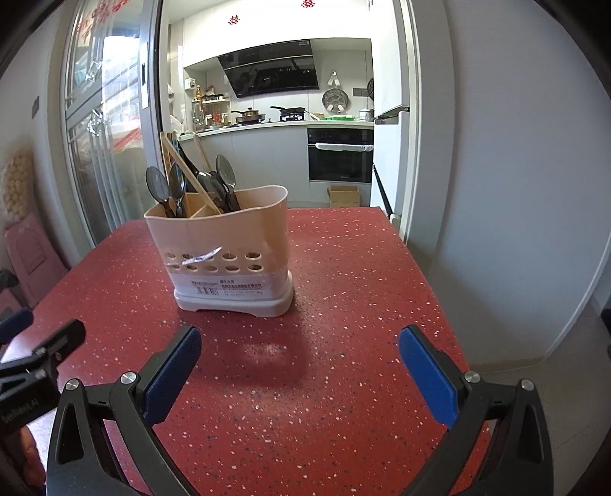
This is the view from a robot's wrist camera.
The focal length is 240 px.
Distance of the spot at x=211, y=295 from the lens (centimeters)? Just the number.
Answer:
26.1
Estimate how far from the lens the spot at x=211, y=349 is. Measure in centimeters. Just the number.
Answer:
22.8
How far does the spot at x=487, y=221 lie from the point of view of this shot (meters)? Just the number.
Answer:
0.364
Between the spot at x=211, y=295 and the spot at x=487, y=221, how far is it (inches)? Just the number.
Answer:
20.2
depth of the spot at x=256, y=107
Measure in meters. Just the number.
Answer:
2.041
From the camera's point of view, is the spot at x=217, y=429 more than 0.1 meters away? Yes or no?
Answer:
Yes.
